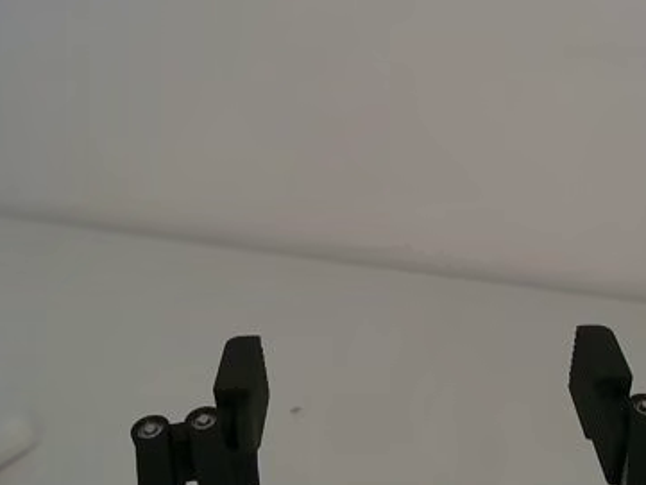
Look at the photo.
What's the depth of point x=249, y=263 in this frame?
A. 40.1 inches B. 19.4 inches C. 9.4 inches
B
how far away is point x=408, y=312 from the camera in this shot
A. 17.3 inches B. 9.5 inches
A
Tell me the distance from the viewpoint to point x=86, y=33.
A. 9.2 inches B. 39.6 inches C. 4.4 inches D. 19.1 inches
D
Give me the direct distance from point x=462, y=444 to point x=501, y=437.
A. 3.0 inches B. 0.8 inches C. 5.7 inches D. 1.6 inches
B
What is the distance between the camera and point x=20, y=396?
A. 14.9 inches B. 32.5 inches C. 3.1 inches D. 6.8 inches
A
Point x=527, y=278 — depth?
A. 2.6 inches B. 19.2 inches C. 5.0 inches D. 9.8 inches
B
How far does point x=462, y=444 lie from the point of view of this shot?
A. 13.5 inches B. 6.2 inches
A
Depth of point x=501, y=437 from the viewer?
A. 8.8 inches B. 13.6 inches
B
